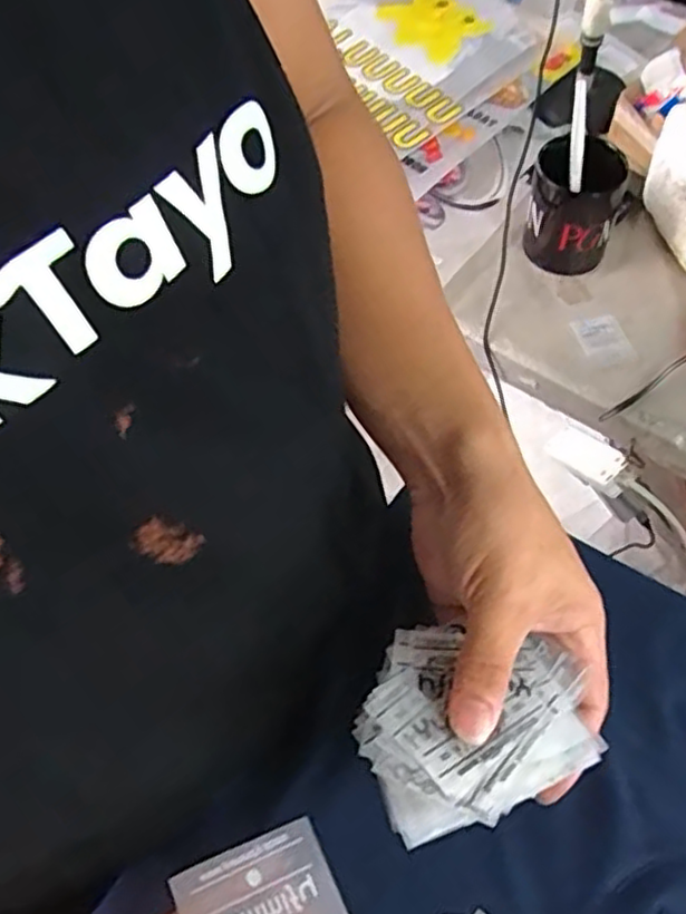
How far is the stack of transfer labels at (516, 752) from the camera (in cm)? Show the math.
Endpoints: (358, 752), (579, 673)
Actual span: about 9.8 cm
Span in the image = sqrt((579 - 358)^2 + (752 - 673)^2) = 235 px
Focal length: about 760 px
Distance = focal length * actual span / span in the image = 760 * 9.8 / 235 = 31.7 cm
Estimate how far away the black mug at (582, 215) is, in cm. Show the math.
Endpoints: (568, 134), (568, 276)
Actual span: about 13.1 cm
Span in the image = 276 - 134 = 142 px
Distance = focal length * actual span / span in the image = 760 * 13.1 / 142 = 70.1 cm
